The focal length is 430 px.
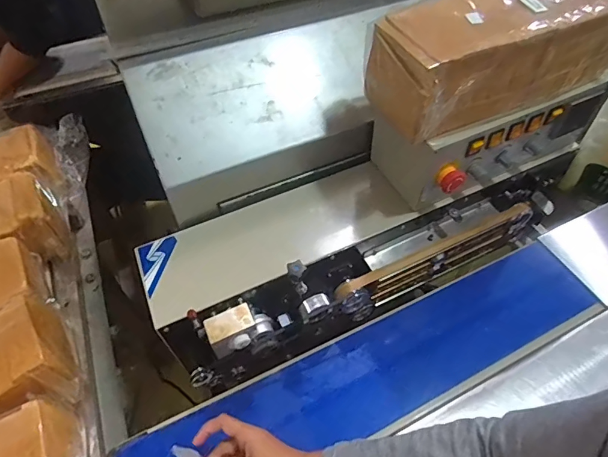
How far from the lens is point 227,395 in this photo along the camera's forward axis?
624 mm

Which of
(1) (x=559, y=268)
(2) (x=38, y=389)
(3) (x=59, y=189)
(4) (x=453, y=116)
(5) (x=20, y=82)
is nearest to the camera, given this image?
(4) (x=453, y=116)

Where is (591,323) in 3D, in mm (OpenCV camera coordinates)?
(439, 144, 653)

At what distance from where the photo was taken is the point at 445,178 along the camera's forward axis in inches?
23.65

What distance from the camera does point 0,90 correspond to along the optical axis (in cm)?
101.3

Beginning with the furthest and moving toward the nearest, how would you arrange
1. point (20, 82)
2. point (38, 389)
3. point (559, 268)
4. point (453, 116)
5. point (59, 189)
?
point (20, 82), point (59, 189), point (559, 268), point (38, 389), point (453, 116)

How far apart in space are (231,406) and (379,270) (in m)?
0.283

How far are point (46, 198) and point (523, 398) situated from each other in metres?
0.823

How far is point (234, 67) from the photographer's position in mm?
636

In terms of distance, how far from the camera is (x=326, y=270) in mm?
664

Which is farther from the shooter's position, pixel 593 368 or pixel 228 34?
pixel 228 34

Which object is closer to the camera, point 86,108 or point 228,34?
point 228,34

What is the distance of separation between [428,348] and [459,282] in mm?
123

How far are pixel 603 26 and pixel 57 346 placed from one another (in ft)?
2.758

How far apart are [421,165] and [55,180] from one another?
0.694 metres

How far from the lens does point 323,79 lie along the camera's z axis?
0.667 metres

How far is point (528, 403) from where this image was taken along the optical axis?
1.952 ft

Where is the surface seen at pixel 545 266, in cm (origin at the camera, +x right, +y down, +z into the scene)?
(40.3, 6.3, 71.0)

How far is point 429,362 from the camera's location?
675 mm

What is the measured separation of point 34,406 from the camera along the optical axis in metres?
0.544

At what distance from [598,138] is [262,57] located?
6.333 ft

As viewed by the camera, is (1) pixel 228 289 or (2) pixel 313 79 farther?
(1) pixel 228 289

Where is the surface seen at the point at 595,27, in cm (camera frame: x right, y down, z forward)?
(35.2, -24.3, 49.5)
